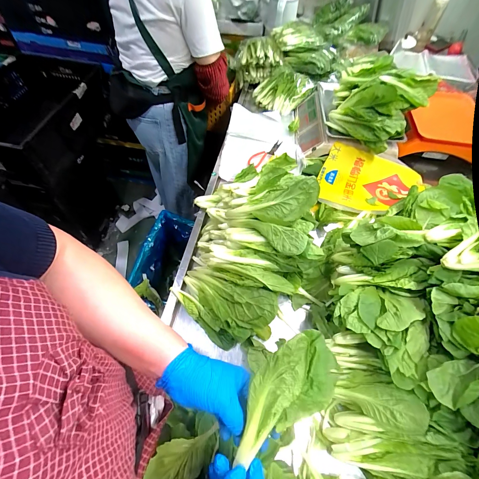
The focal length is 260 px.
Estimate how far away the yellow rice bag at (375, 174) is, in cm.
75.6
